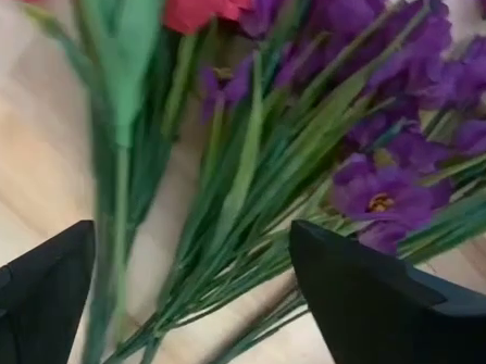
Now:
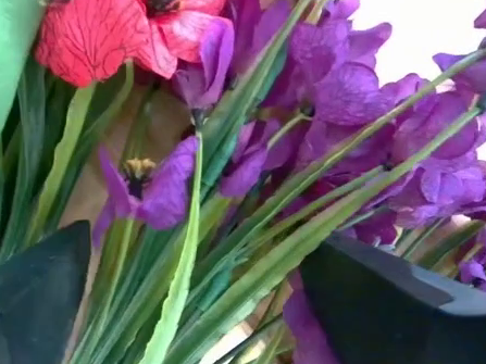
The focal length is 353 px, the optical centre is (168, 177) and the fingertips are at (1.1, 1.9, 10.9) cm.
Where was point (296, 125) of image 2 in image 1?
[324, 39]
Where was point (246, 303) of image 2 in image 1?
[295, 159]
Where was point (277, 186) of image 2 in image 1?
[314, 77]
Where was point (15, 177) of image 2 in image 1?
[154, 91]
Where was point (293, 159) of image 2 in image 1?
[324, 58]
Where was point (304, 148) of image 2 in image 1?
[330, 49]
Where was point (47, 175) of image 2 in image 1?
[169, 91]
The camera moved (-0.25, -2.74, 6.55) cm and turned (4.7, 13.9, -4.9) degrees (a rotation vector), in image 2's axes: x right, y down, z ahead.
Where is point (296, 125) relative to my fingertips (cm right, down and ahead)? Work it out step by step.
Same point in image 1: (324, 39)
Lens distortion: small
With the camera's turn undone = (324, 39) rotated by (-4.7, -13.9, 4.9) degrees = (236, 89)
Disparity in x = 236 - 296 = -60 px
Pixels from centre = 236 - 168 = 68 px
Depth = (focal length · move right - pixels from centre · move ahead) / disparity = (353 · (-0.25) - 68 · 6.55) / (-60) = (-88.25 - 445.4) / (-60) = -533.65 / (-60) = 8.9 cm
Right of the camera = (x - centre x) · depth / focal length = (296 - 168) · 8.9 / 353 = 3.2 cm
Down from the camera = (y - centre y) · depth / focal length = (125 - 177) · 8.9 / 353 = -1.3 cm
From the fingertips = (right, down, depth) - fingertips = (3.2, -1.3, 8.9) - (1.1, 1.9, 10.9) = (2.1, -3.2, -2.0) cm
Is that point where the fingertips would close? no
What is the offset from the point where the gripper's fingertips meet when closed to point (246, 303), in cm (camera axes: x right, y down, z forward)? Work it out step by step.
Same point in image 1: (295, 159)
Lens distortion: small
With the camera's turn undone = (295, 159) rotated by (-4.7, -13.9, 4.9) degrees = (204, 195)
Disparity in y = 195 - 303 = -108 px
Pixels from centre = 195 - 177 = 18 px
Depth = (focal length · move down - pixels from centre · move ahead) / disparity = (353 · (-2.74) - 18 · 6.55) / (-108) = (-967.22 - 117.9) / (-108) = -1085.12 / (-108) = 10.0 cm
Right of the camera = (x - centre x) · depth / focal length = (246 - 168) · 10.0 / 353 = 2.2 cm
Down from the camera = (y - centre y) · depth / focal length = (303 - 177) · 10.0 / 353 = 3.6 cm
From the fingertips = (right, down, depth) - fingertips = (2.2, 3.6, 10.0) - (1.1, 1.9, 10.9) = (1.1, 1.7, -0.9) cm
Is that point where the fingertips would close? maybe
